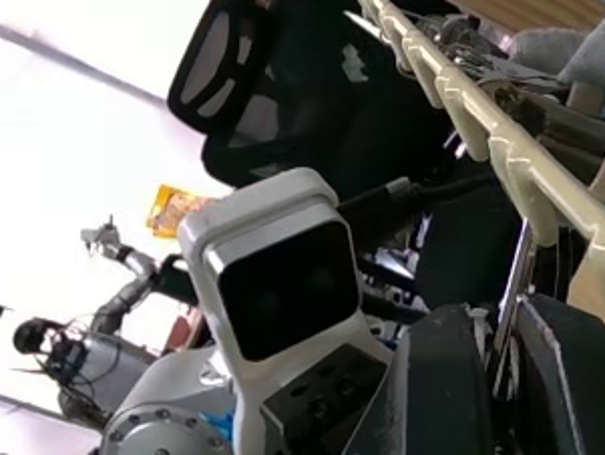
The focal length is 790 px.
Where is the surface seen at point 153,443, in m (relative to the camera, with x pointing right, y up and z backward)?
(-0.053, -0.079, -0.295)

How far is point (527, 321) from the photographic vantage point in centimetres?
8.5

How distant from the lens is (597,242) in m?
0.08

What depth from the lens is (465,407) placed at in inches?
2.75

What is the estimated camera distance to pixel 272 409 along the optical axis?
0.24 metres

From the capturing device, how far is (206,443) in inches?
11.54

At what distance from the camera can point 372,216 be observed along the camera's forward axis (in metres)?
0.24

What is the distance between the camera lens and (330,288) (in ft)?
0.74

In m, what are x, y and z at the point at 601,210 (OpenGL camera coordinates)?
(0.033, 0.002, -0.082)

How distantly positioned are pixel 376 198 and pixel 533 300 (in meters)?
0.15

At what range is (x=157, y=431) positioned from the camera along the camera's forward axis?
29.6 cm

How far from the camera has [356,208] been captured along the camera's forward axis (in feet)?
0.77

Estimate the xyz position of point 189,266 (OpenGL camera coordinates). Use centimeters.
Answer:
(-3.0, -1.1, -22.0)
